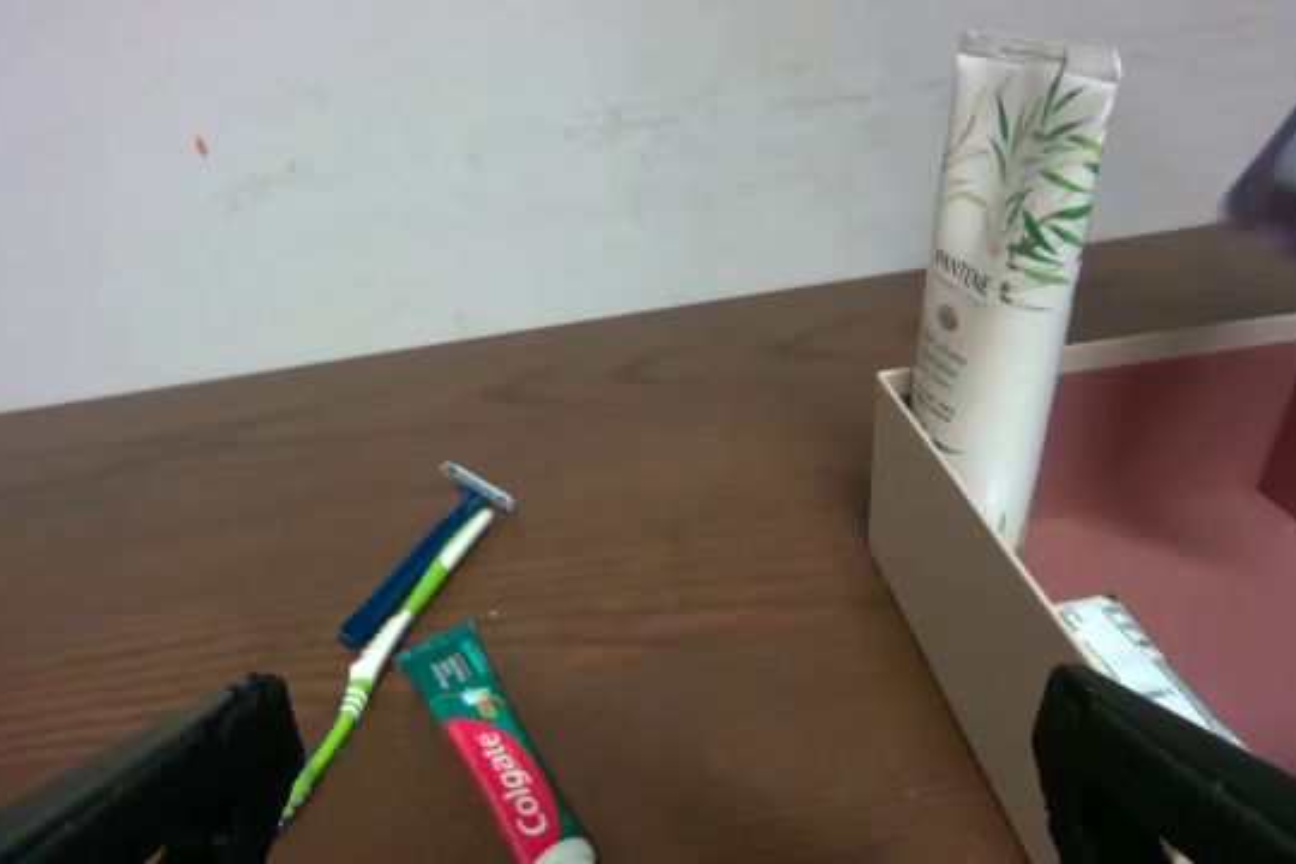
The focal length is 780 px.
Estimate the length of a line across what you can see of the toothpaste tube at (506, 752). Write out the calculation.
Actual size ≈ 2.1 cm
Edges: (472, 771), (529, 740)
Size in the image = √((529 - 472)² + (771 - 740)²) = 65 px
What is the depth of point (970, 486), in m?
0.28
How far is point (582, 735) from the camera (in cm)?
29.3
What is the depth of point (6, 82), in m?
0.48
